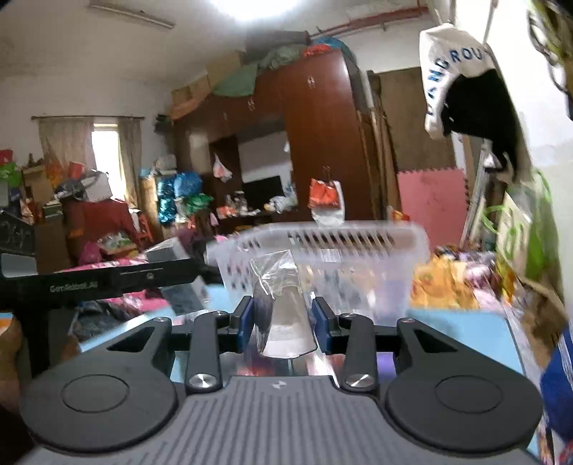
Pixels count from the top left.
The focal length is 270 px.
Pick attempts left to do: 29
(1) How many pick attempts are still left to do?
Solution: There are 29 pick attempts left to do.
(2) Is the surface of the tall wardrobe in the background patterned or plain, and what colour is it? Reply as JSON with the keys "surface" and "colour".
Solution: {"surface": "plain", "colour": "brown"}
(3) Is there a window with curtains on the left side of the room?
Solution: Yes, there is
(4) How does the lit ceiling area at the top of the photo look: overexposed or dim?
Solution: Overexposed, glowing white
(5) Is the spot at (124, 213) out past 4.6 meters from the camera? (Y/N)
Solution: N
